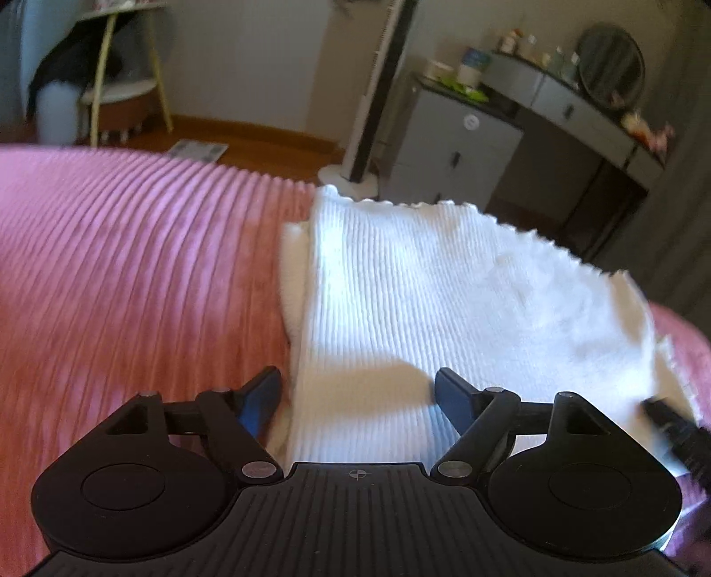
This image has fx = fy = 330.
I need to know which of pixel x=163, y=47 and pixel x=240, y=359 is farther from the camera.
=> pixel x=163, y=47
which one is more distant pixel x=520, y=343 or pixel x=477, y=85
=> pixel x=477, y=85
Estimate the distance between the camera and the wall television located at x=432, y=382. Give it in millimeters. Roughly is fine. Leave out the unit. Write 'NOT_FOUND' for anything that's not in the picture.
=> NOT_FOUND
